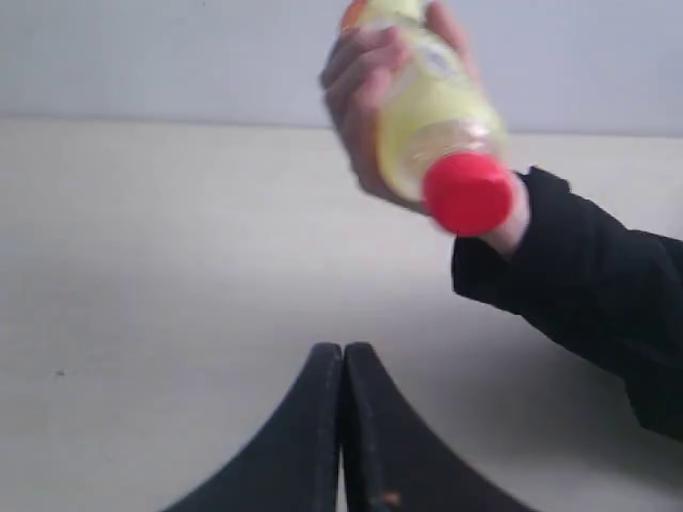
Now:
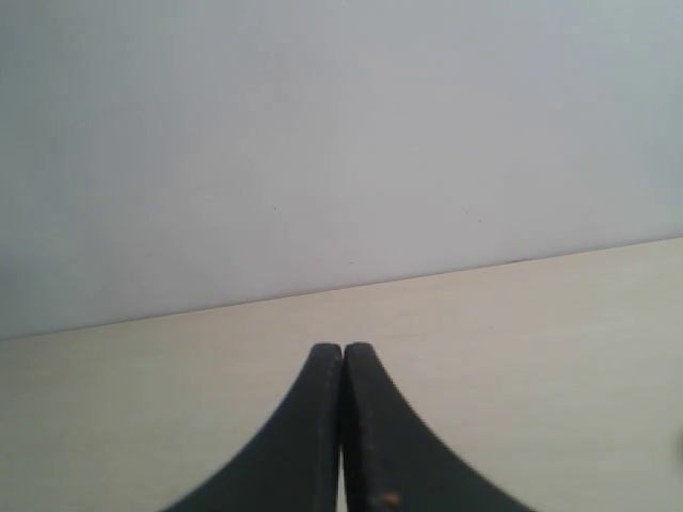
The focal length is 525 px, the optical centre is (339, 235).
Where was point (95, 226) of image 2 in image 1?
out of view
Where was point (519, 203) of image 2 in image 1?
[506, 61]
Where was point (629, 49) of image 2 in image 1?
out of view
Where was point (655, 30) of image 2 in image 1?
out of view
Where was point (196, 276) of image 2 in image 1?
[87, 73]
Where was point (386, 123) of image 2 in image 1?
out of view
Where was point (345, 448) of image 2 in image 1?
on the gripper
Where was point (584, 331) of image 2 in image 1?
hidden
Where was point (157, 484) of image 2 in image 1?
[30, 332]
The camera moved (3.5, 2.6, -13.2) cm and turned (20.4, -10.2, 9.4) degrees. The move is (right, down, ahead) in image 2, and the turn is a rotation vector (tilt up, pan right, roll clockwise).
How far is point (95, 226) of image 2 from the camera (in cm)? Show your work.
Same point in image 1: out of view, so can't triangulate
Depth by eye ≈ 84.8 cm
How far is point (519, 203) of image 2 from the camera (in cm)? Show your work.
Same point in image 1: (506, 61)
Lens distortion: small
With the camera's turn undone = (506, 61) rotated by (-20.4, 10.2, -9.4) degrees = (586, 216)
Parallax in x = 586 − 519 = 67 px
Pixels from centre = 586 − 339 = 247 px
Depth = (focal length × move right − pixels from centre × move ahead) ÷ parallax = (525 × 3.5 − 247 × (-13.2)) ÷ 67 = (1837.5 − (-3260.4)) ÷ 67 = 5097.9 ÷ 67 = 76.1 cm
